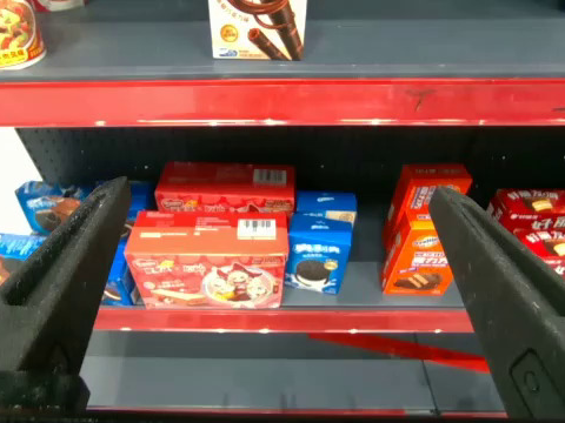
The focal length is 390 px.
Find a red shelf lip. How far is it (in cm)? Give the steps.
Location: (290, 100)
Edge pixels: (249, 79), (249, 125)
Size in pixels = 125 - 79 = 46 px
Real size ~ 3.9 cm
Distance = focal length * real size / size in pixels = 390 * 3.9 / 46 = 33.1 cm
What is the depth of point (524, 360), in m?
0.08
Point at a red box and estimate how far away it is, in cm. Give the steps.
Location: (206, 257)
Edge pixels: (126, 259), (285, 261)
Size in pixels = sqrt((285 - 126)**2 + (261 - 259)**2) = 159 px
Real size ~ 22.3 cm
Distance = focal length * real size / size in pixels = 390 * 22.3 / 159 = 54.7 cm
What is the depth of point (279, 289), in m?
0.60
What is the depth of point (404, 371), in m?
0.95
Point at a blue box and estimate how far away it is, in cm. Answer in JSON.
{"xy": [318, 235], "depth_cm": 57.7}
